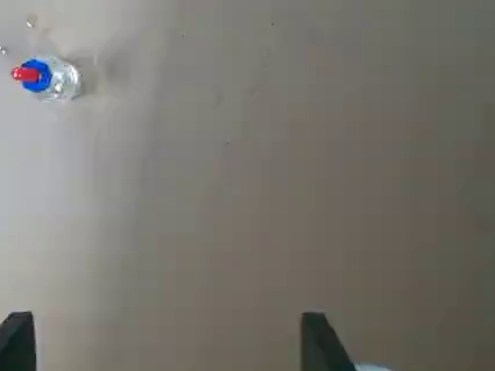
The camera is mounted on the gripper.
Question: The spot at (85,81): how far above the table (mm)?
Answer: approx. 0 millimetres

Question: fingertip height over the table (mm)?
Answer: approx. 465 millimetres

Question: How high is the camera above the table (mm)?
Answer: approx. 614 millimetres

